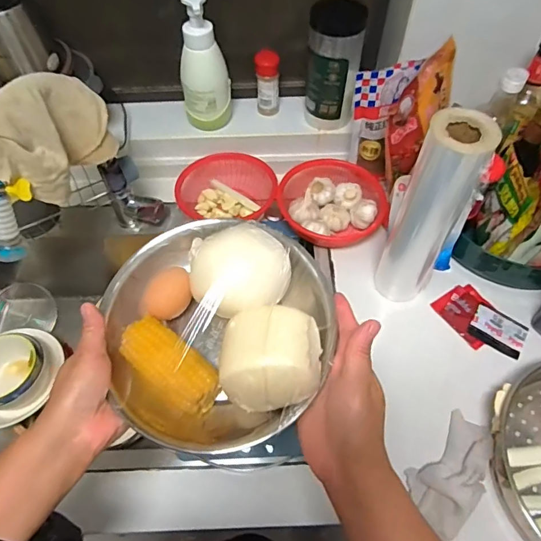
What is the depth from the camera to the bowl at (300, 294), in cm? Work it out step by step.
Edges: (105, 336), (337, 336)
Physical size across the view: about 21.3 cm
Size in pixels = 337 - 105 = 232 px
Focal length: about 440 px
Distance from the camera = focal length * physical size / size in pixels = 440 * 21.3 / 232 = 40.4 cm
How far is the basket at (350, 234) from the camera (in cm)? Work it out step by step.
Edges: (277, 204), (389, 204)
Physical size across the view: about 19.1 cm
Size in pixels = 389 - 277 = 112 px
Distance from the camera = focal length * physical size / size in pixels = 440 * 19.1 / 112 = 75.0 cm
